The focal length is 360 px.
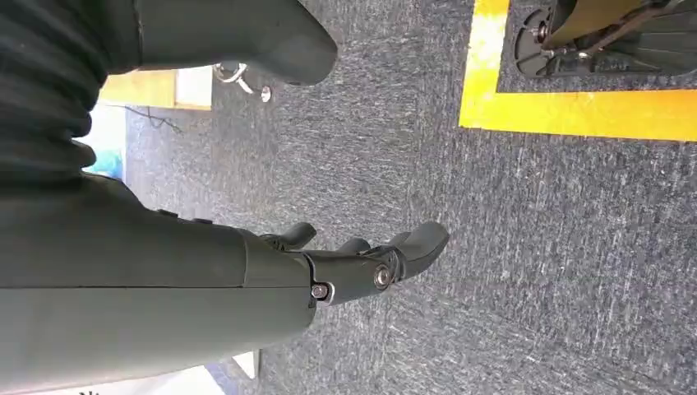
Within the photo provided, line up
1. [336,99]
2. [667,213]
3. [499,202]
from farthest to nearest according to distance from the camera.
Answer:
[336,99] → [499,202] → [667,213]

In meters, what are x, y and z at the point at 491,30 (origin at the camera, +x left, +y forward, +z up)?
(-0.225, 0.557, 0.268)

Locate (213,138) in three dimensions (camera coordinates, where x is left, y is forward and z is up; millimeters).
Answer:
(492, 1285, 222)

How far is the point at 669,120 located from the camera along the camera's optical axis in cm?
41.3

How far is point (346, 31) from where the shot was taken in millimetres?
786

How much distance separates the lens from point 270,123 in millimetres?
1009

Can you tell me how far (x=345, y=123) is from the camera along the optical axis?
2.606 feet

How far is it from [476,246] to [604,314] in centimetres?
19.0

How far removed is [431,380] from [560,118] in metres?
0.490

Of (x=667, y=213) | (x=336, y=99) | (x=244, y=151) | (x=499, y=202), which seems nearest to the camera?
(x=667, y=213)

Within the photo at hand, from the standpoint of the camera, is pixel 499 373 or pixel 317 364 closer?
pixel 499 373

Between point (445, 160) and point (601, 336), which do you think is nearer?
point (601, 336)

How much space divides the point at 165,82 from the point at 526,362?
1.367m

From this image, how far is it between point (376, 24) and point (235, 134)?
0.630m

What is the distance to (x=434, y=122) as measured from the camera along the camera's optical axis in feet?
2.090

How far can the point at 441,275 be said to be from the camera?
62.6cm

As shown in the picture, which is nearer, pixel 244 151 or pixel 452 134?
pixel 452 134

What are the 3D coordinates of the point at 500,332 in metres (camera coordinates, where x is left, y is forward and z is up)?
(-0.238, 0.554, -0.208)

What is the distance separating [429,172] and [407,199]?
0.069m

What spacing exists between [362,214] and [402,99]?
249 millimetres

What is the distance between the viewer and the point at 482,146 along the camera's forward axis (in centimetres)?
57.2

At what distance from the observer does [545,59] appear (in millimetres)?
496

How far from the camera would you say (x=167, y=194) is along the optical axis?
65.64 inches
